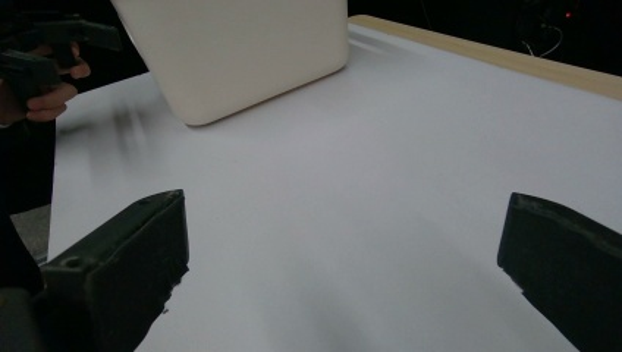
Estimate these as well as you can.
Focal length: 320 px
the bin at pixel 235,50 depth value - 0.34 m
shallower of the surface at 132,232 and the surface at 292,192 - the surface at 132,232
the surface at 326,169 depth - 0.29 m
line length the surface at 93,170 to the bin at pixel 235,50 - 0.21 m
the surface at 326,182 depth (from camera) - 0.27 m
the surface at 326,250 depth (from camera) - 0.22 m
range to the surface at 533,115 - 0.29 m
